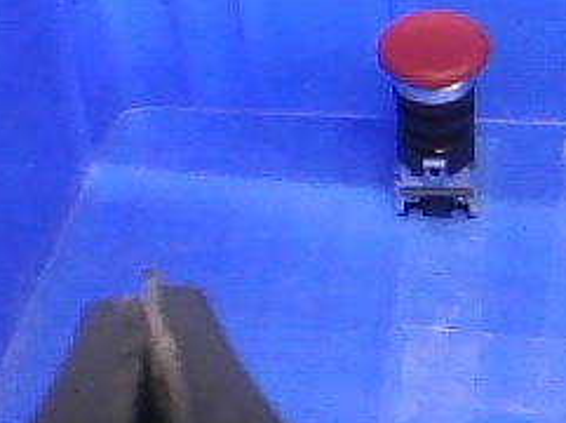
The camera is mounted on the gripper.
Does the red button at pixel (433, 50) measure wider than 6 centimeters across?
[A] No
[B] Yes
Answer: A
